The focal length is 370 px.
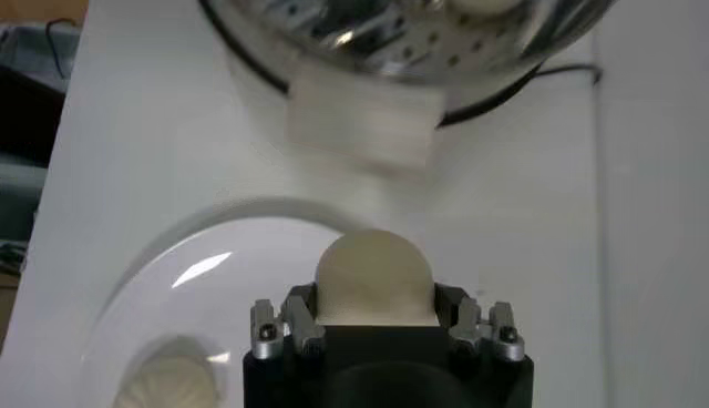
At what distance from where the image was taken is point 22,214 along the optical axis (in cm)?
81.4

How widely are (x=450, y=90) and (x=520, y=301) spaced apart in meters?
0.294

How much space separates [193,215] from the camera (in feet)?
1.200

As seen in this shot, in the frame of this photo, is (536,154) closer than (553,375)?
No

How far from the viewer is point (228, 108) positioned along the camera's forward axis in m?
0.390

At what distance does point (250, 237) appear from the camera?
349 mm

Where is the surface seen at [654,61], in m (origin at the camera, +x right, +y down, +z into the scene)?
(0.313, -0.155, 0.386)

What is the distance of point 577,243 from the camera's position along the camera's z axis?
0.427 metres

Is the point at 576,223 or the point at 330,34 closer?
the point at 330,34

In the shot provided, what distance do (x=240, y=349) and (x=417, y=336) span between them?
24.6cm

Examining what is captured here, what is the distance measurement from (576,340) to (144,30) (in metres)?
0.582

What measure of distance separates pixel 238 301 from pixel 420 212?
0.682ft

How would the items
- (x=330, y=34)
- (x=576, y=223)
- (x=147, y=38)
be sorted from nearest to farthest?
(x=330, y=34)
(x=147, y=38)
(x=576, y=223)

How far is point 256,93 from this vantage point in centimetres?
39.8

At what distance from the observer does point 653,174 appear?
1.222 feet

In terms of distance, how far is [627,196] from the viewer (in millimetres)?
401

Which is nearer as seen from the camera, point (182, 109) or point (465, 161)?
point (182, 109)

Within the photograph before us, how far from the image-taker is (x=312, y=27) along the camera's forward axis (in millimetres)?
263

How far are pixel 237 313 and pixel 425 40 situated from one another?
291mm

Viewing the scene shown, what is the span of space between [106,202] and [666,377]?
0.554 meters

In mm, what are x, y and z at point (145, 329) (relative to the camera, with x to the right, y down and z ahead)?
(-193, 110, 330)

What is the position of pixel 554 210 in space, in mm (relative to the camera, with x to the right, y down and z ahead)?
(230, 2, 429)

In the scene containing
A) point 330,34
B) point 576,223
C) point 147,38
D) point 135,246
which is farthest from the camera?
point 576,223
